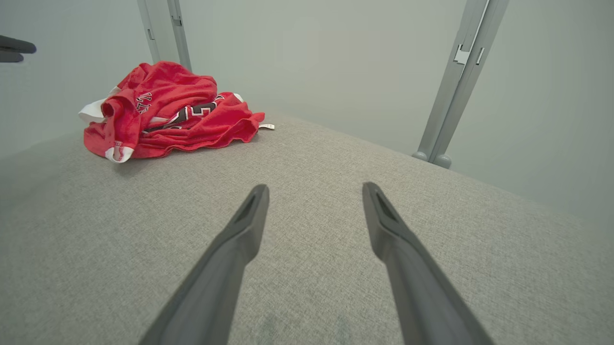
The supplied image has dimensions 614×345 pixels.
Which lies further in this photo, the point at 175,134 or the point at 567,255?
the point at 175,134

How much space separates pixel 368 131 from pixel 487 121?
276mm

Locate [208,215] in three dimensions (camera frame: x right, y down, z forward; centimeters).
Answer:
(-9.3, 4.1, 22.4)

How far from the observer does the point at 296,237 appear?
0.205 m

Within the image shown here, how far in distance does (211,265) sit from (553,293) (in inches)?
9.73

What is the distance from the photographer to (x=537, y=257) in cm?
20.0

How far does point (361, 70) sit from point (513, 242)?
52.3 centimetres

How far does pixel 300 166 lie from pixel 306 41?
51.7cm

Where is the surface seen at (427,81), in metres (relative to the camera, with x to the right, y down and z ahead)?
(0.280, -0.209, 0.545)

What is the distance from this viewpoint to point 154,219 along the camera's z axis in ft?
0.719

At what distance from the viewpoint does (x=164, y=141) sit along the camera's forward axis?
11.98 inches

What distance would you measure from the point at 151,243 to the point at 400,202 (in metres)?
0.238

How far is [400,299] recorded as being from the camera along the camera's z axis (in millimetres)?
67

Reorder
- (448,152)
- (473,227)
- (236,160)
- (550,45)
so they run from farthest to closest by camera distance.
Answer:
(448,152) > (550,45) > (236,160) > (473,227)

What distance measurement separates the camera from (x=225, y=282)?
6.5 cm

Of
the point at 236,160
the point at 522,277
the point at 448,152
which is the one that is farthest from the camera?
the point at 448,152

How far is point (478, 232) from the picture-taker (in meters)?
0.220

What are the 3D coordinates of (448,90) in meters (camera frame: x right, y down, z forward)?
(0.322, -0.185, 0.531)

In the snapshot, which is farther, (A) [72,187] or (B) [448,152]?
(B) [448,152]

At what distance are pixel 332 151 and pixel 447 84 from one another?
376 millimetres

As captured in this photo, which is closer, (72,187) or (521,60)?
(72,187)

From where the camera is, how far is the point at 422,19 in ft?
1.634

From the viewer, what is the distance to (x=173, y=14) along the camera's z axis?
88.5cm
